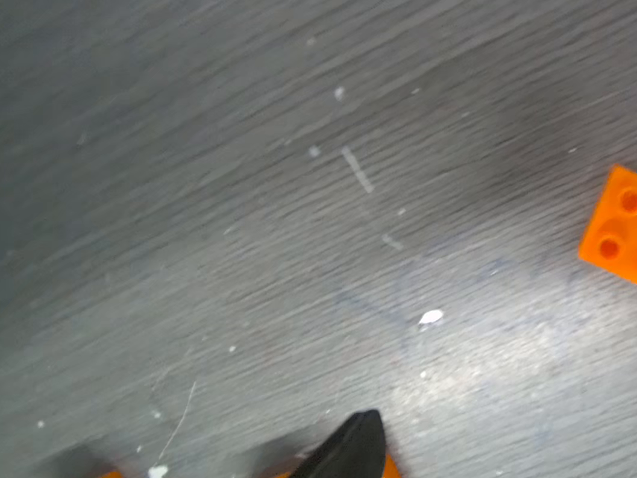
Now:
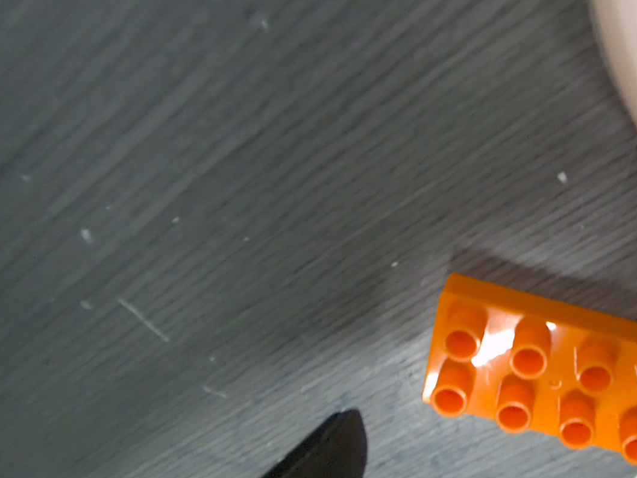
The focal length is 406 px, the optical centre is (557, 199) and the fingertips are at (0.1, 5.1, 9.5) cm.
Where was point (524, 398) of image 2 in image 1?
out of view
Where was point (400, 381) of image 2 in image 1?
[549, 251]
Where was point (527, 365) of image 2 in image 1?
out of view
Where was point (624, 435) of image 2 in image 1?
out of view
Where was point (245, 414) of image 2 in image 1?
[411, 266]
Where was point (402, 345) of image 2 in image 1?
[558, 220]
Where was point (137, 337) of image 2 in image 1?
[345, 185]
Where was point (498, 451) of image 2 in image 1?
[611, 325]
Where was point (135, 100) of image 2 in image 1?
out of view
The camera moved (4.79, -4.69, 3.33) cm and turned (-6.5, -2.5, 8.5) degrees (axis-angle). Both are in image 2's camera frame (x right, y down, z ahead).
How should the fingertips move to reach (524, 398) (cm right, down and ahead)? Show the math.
In image 1: out of view, so can't triangulate
Estimated depth ≈ 9.8 cm
Right of the camera ≈ -0.8 cm
Down from the camera ≈ 4.5 cm
Offset = (right, down, depth) - fingertips = (-0.8, 4.5, 9.8) - (0.1, 5.1, 9.5) = (-0.9, -0.6, 0.3) cm
Between the fingers? maybe
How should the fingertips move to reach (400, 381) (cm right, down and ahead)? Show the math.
In image 1: (549, 251)
Lens distortion: small
Without the rotation = (549, 251) rotated by (6.5, 2.5, -8.5) degrees = (571, 204)
Disparity in y = 204 - 381 = -177 px
Pixels from centre = 204 - 199 = 5 px
Depth = (focal length × move down - pixels from centre × move ahead) / disparity = (406 × (-4.69) - 5 × 3.33) / (-177) = (-1904.14 - 16.65) / (-177) = -1920.79 / (-177) = 10.9 cm
Right of the camera ≈ -4.2 cm
Down from the camera ≈ 4.5 cm
Offset = (right, down, depth) - fingertips = (-4.2, 4.5, 10.9) - (0.1, 5.1, 9.5) = (-4.3, -0.6, 1.4) cm
Between the fingers? maybe
